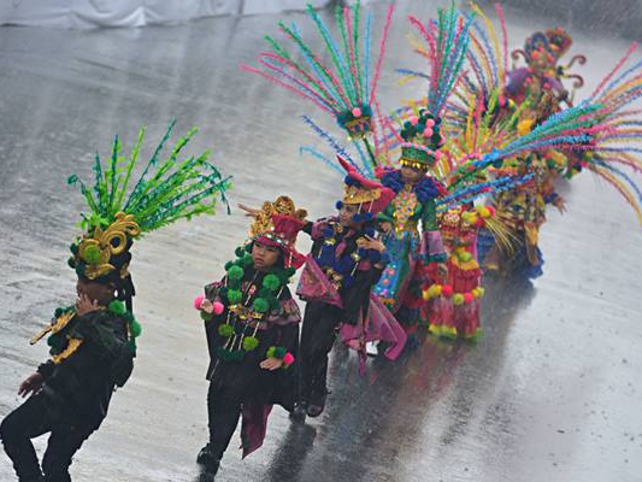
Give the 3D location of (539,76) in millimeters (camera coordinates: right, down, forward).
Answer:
(2335, -1761, 28378)

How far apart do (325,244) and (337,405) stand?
5.50 feet

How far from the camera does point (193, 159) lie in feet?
40.8

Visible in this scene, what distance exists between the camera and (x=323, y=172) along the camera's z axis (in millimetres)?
32469

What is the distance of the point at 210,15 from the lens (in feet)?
166

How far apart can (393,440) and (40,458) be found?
154 inches

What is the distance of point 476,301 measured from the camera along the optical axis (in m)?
22.9

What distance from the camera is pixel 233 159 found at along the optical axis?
30.5m

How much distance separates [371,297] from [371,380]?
1490 mm

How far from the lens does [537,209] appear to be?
2758cm

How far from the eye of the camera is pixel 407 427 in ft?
59.9

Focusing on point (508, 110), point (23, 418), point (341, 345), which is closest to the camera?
point (23, 418)

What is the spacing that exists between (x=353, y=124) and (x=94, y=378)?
24.6 feet

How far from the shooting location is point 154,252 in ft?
74.4

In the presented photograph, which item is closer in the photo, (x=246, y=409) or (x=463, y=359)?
(x=246, y=409)

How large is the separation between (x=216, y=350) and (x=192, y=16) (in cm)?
3429

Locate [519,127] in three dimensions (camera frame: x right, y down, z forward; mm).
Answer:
(1930, -1105, 25724)

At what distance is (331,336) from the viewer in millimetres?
17312

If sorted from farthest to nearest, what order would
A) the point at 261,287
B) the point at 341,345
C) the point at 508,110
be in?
1. the point at 508,110
2. the point at 341,345
3. the point at 261,287

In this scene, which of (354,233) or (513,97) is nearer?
(354,233)

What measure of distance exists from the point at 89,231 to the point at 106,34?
28.6 meters

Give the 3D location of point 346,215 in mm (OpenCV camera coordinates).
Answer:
(162, -166, 16937)

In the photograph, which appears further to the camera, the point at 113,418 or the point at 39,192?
the point at 39,192
